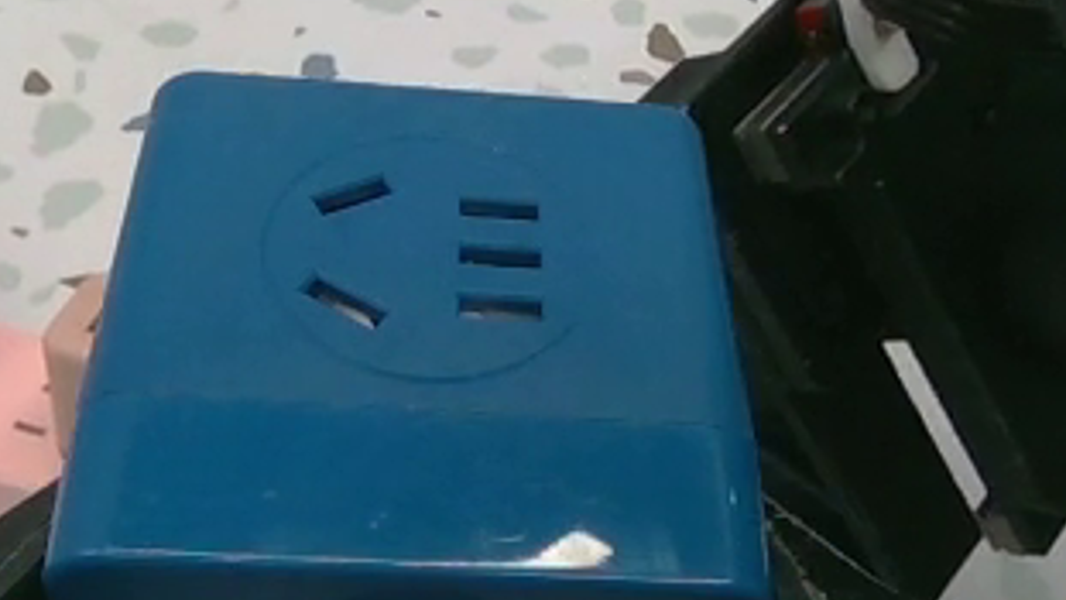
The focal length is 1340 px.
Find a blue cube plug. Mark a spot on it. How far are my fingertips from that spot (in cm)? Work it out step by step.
Where the fingertips would meet: at (407, 499), depth ≈ 14.8 cm
Blue cube plug: at (409, 543), depth ≈ 10.3 cm
Forward = object depth - fingertip depth = 10.3 - 14.8 = -4.5 cm
Right of the fingertips ≈ 0.3 cm
Down from the fingertips ≈ -0.4 cm
Straight-line distance = √(forward² + right² + down²) = √((-4.5)² + 0.3² + (-0.4)²) = 4.5 cm
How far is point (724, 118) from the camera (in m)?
0.189
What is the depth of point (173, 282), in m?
0.118
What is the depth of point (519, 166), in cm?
13.1
